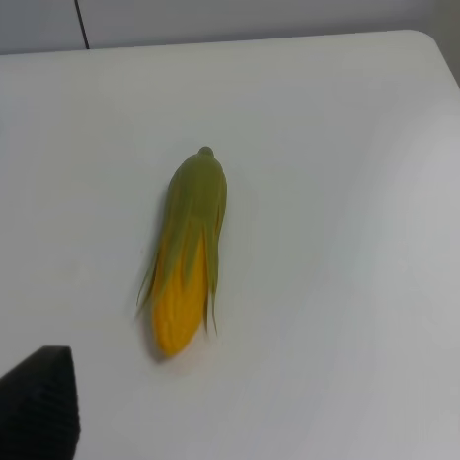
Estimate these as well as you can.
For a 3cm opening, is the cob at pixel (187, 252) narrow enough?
no
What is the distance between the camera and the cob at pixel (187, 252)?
0.430m
